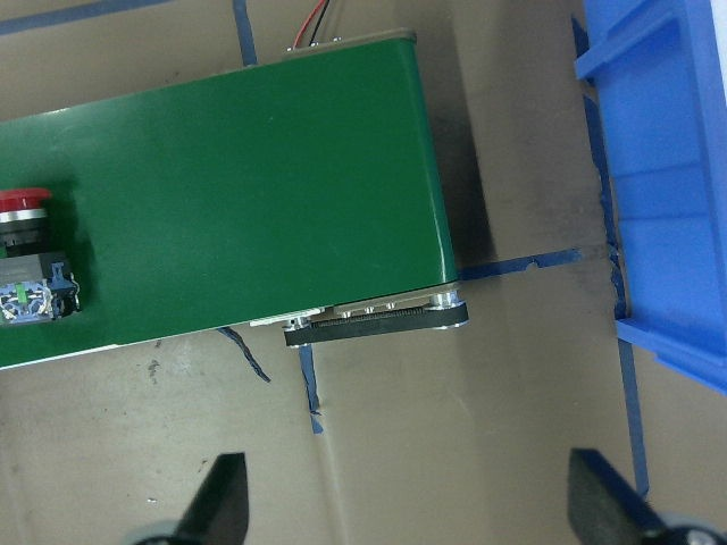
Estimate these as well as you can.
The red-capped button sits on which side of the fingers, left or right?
Left for the red-capped button.
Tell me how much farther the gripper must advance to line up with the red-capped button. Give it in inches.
About 6.1 in along the axis.
